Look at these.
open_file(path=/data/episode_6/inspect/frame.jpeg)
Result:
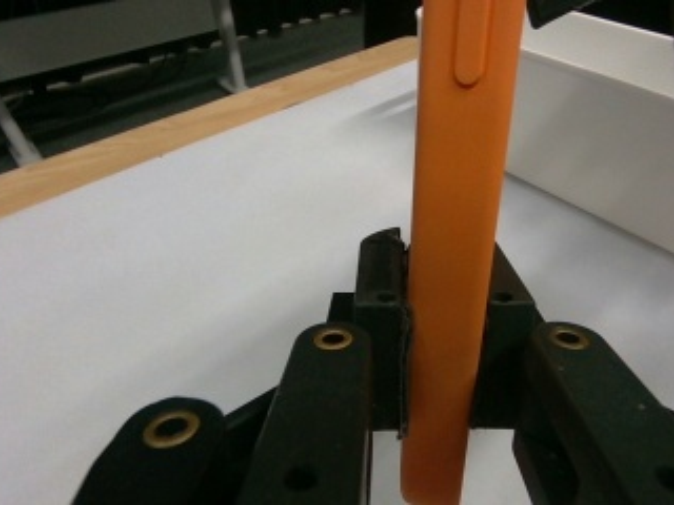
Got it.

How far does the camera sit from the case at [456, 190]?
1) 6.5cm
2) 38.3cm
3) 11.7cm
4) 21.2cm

1)

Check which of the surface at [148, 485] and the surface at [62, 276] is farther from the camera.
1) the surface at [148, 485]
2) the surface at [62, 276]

2)

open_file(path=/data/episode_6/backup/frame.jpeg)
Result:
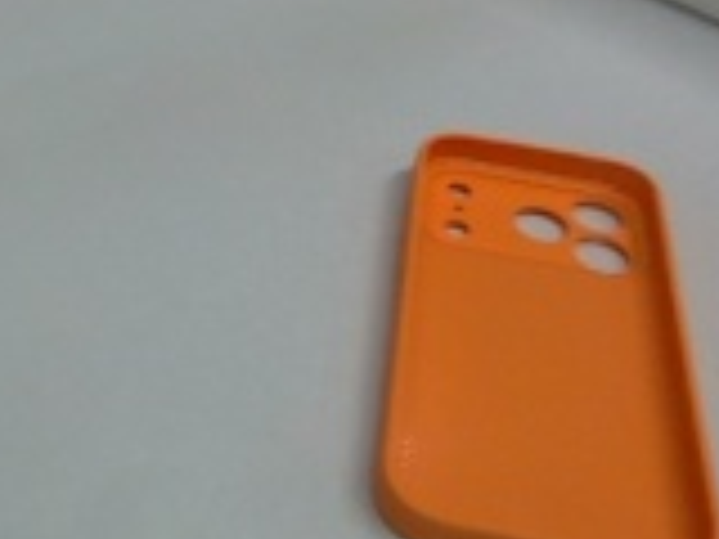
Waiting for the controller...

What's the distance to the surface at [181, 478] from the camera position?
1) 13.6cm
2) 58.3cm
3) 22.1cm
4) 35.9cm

3)

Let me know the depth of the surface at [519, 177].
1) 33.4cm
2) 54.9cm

1)

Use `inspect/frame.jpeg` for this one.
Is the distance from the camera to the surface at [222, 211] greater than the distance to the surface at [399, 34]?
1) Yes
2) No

2)

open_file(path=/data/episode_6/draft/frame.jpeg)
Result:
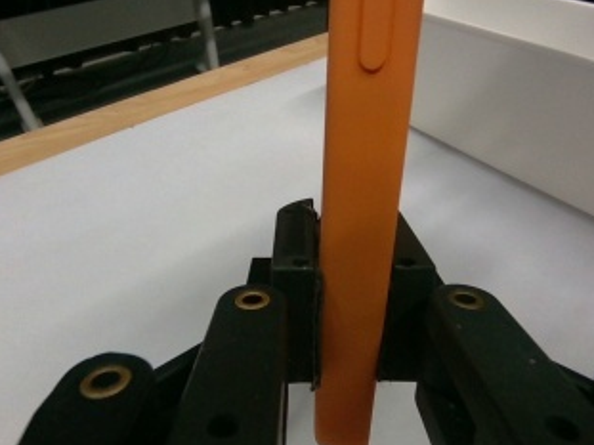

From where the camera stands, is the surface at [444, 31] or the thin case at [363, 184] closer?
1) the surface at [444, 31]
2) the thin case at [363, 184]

2)

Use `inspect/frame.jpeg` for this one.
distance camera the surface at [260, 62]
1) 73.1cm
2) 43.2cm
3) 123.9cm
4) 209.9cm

4)

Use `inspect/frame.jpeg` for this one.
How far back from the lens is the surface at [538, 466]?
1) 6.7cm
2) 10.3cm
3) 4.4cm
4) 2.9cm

1)

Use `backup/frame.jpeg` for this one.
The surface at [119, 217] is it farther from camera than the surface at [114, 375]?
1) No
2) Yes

2)

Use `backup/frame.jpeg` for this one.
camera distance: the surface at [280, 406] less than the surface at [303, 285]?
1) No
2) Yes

2)

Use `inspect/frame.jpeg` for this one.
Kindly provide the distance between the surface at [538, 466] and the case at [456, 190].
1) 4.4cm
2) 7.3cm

1)

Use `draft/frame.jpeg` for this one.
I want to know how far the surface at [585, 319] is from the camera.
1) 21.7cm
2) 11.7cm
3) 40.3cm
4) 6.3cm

1)

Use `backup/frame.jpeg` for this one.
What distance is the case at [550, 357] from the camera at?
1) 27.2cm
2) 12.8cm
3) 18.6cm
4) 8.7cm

1)

